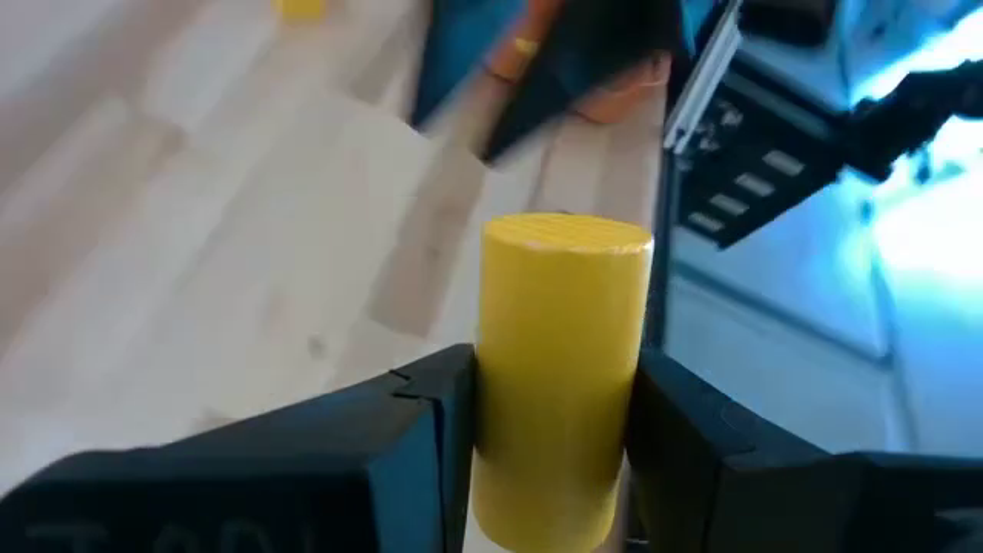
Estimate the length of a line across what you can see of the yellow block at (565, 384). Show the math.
True size ≈ 2.7 cm
Edges: (479, 379), (630, 388)
Size in the image = √((630 − 479)² + (388 − 379)²) = 151 px
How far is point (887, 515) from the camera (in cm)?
3.8
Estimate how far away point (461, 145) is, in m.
0.369
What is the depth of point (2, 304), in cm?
22.7
